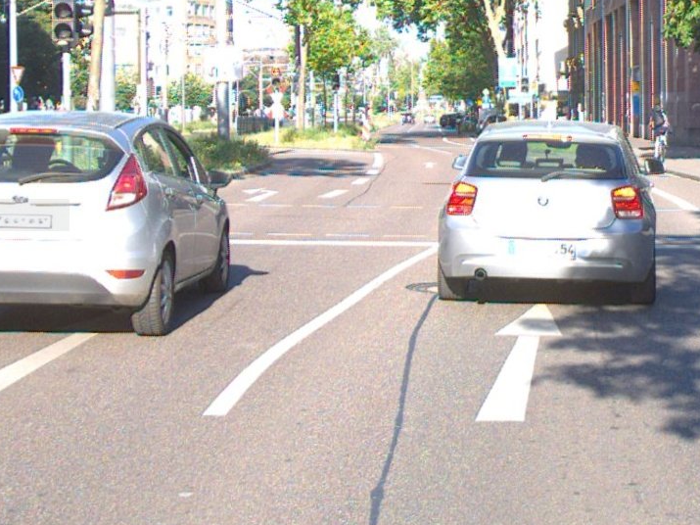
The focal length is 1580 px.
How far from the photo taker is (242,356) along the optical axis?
10397 millimetres

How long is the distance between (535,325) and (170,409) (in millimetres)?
3719

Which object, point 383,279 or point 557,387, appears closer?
point 557,387

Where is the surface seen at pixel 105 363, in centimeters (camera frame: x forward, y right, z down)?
(991, -146, 57)

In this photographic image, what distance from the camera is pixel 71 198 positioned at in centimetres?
1031

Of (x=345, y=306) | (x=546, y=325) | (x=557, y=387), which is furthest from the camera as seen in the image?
(x=345, y=306)

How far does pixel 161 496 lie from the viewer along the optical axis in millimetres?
6657

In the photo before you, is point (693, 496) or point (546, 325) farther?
point (546, 325)

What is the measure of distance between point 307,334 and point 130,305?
1.35m

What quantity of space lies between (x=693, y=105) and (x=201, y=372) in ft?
188

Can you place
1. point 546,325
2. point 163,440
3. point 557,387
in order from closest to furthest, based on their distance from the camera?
point 163,440
point 557,387
point 546,325

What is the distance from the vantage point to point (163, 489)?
680 centimetres

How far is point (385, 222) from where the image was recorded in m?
21.9

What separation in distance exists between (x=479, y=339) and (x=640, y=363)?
149 cm

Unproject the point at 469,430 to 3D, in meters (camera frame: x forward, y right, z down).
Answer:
(7.92, 0.60, 0.79)

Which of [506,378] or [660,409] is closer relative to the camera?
[660,409]

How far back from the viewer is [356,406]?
8608 millimetres

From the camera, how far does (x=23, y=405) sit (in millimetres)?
8635

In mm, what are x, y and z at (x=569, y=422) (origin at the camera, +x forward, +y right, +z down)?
(8083, 1115, 779)

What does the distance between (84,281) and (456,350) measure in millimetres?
2419

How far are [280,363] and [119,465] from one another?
9.53 feet

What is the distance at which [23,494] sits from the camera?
6.66m

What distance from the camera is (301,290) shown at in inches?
542
